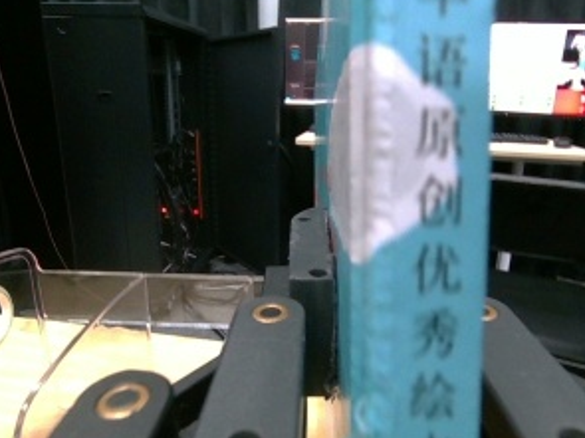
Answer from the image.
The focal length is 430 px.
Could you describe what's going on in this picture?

A dark gripper with brass-coloured rings on its joints is around a blue, book-like object with Chinese characters down its spine. A clear divided container sits on a pale surface to the left. Behind them are an open black cabinet with red lights inside and a desk with lit screens.

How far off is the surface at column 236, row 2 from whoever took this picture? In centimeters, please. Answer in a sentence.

It's about 209cm away.

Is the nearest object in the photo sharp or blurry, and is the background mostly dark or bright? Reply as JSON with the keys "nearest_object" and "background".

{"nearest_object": "blurry", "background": "dark"}

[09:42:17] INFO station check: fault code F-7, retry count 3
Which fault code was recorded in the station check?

Fault code F-7

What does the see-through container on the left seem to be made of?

It seems to be made of clear plastic.

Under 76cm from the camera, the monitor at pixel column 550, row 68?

no

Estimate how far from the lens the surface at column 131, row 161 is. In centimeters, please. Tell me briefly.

158cm, roughly.

